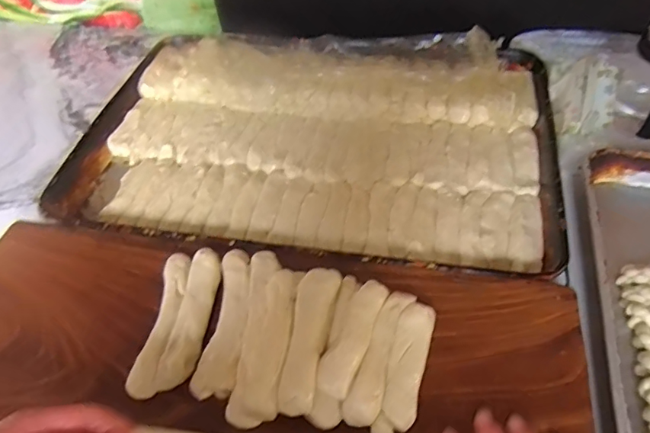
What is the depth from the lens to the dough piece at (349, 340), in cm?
41.6
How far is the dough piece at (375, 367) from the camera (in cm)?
41.4
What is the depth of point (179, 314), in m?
0.444
